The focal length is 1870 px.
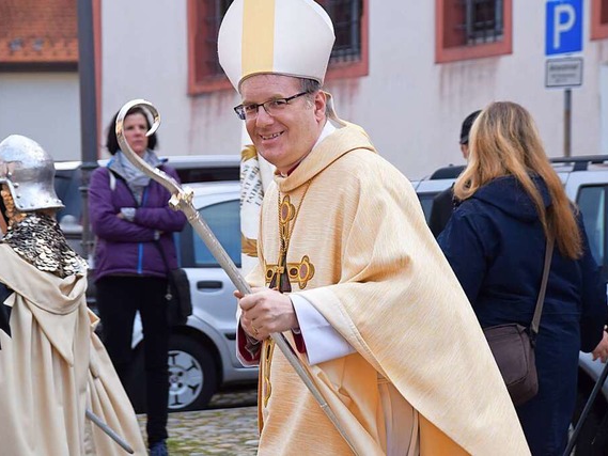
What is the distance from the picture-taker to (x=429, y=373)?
169 inches

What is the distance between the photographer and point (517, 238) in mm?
6554

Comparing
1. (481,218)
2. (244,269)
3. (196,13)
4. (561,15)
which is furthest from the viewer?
(196,13)

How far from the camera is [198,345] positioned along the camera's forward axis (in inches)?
486

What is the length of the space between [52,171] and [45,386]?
947mm

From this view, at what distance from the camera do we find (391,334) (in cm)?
426

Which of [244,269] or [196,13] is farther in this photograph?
[196,13]

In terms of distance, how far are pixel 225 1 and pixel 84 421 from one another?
63.2ft

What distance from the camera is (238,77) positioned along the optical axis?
4.54m

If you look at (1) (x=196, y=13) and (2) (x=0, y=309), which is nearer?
(2) (x=0, y=309)

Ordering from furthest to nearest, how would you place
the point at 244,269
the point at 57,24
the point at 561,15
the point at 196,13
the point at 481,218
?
1. the point at 57,24
2. the point at 196,13
3. the point at 561,15
4. the point at 244,269
5. the point at 481,218

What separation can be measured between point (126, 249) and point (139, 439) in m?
1.39

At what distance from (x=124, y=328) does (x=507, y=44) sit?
452 inches

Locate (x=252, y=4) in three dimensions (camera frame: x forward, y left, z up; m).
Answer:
(4.53, 0.12, 0.54)

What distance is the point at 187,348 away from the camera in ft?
40.2

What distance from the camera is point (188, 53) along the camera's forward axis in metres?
27.5

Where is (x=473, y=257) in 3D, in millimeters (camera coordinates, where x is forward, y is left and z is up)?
(6472, -588, -104)

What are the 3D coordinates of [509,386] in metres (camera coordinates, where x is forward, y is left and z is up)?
(6.38, -0.70, -0.54)

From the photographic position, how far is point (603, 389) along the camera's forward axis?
9739 mm

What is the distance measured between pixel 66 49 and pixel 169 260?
1259 inches

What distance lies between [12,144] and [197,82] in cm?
1964

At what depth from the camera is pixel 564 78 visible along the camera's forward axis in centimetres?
1287

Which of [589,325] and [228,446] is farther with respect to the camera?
[228,446]
